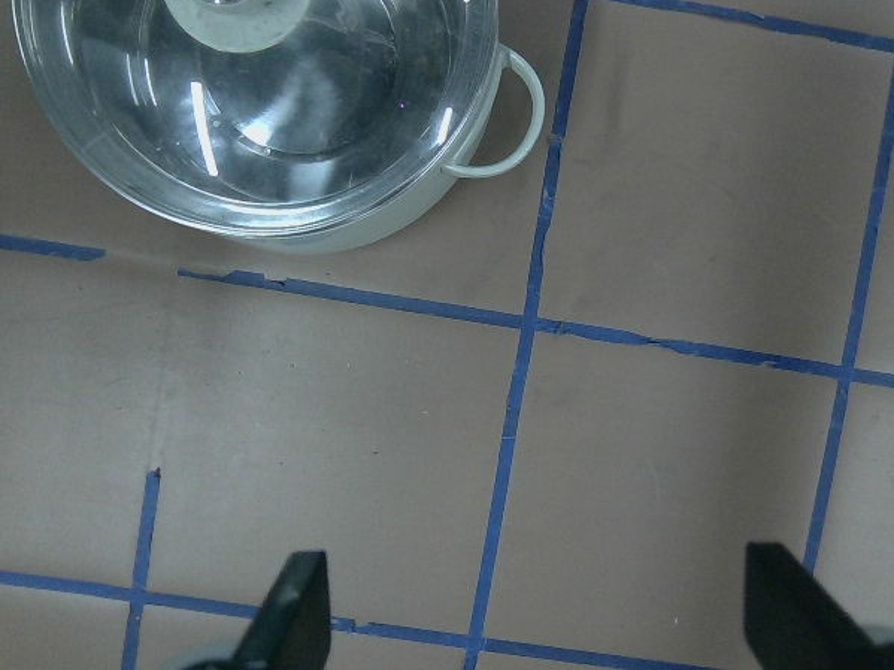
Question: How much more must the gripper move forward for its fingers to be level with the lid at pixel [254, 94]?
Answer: Around 257 mm to go.

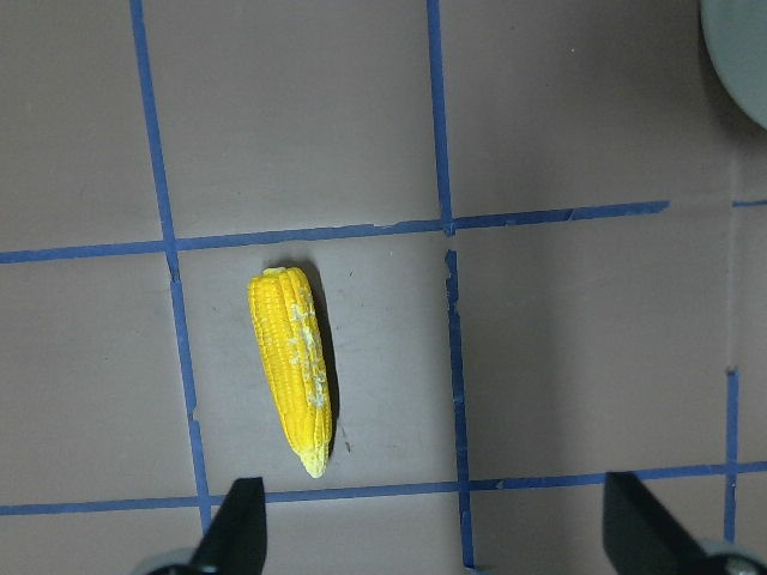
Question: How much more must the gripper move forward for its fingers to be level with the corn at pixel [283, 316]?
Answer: Around 279 mm to go.

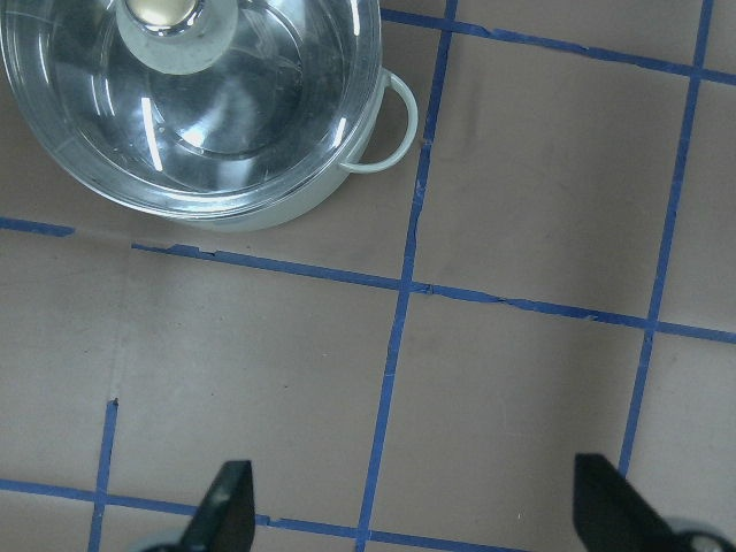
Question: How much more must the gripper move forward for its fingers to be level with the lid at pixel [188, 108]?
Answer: Around 259 mm to go.

